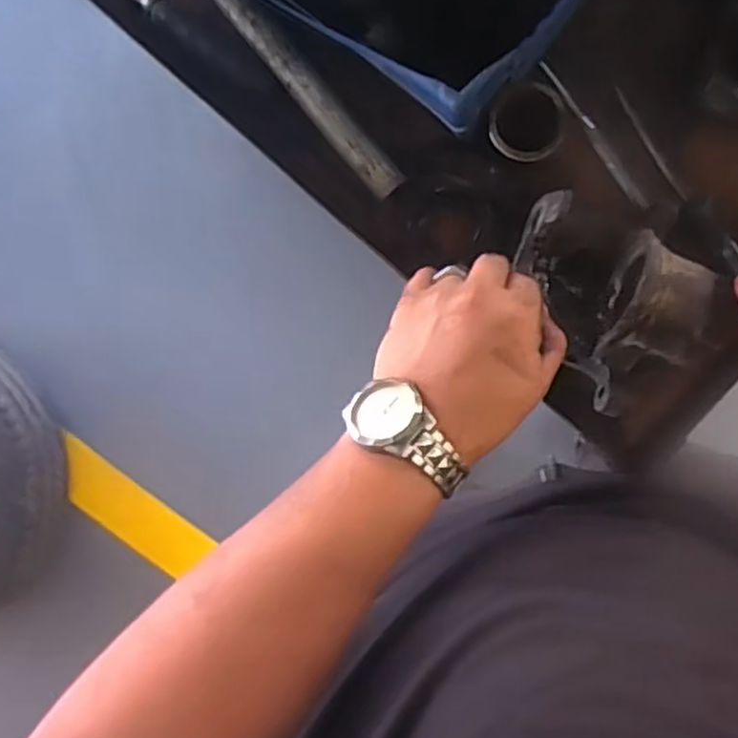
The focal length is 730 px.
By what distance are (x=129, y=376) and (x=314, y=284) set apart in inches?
15.95

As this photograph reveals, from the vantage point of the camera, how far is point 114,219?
1.386 meters

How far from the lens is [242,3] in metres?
0.487

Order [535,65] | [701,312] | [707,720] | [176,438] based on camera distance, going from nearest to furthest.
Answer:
[707,720] < [701,312] < [535,65] < [176,438]

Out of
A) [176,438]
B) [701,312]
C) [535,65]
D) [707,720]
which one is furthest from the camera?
[176,438]

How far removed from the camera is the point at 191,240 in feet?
4.778

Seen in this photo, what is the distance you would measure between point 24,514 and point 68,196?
561 mm

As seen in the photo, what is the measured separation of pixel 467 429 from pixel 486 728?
5.68 inches

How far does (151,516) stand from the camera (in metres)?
1.527

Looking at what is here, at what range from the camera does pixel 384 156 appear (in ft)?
1.624

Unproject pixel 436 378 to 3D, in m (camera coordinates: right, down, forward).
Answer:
(0.036, 0.004, 0.376)

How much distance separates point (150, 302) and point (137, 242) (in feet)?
0.393

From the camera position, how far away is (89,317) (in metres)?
1.413

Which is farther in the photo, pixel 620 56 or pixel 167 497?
pixel 167 497

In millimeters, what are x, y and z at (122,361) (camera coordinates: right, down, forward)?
(-468, -19, 1471)

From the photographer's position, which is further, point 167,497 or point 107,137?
point 167,497

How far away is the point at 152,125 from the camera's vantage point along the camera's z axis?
4.513 feet

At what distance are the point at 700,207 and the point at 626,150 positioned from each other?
7.1 cm

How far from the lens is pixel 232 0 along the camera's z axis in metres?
0.487

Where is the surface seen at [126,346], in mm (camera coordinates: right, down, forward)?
(-462, -48, 1471)

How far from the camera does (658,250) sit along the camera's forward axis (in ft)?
1.355

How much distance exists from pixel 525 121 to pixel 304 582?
314 mm

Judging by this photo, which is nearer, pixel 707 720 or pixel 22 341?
pixel 707 720
